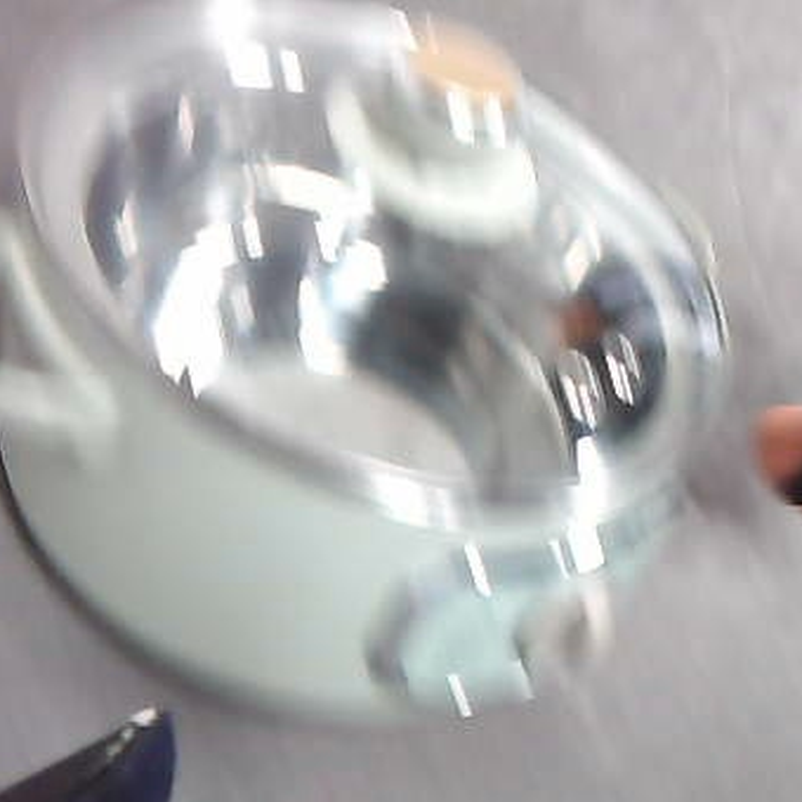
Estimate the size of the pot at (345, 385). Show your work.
Actual size ≈ 22.8 cm
Edges: (19, 128), (630, 578)
Apparent size = √((630 − 19)² + (578 − 128)²) = 759 px
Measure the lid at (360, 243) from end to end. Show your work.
Actual size ≈ 23.2 cm
Edges: (116, 14), (632, 499)
Apparent size = √((632 − 116)² + (499 − 14)²) = 708 px
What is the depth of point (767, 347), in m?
0.664
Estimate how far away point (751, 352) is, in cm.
65.3
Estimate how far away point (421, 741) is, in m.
0.407
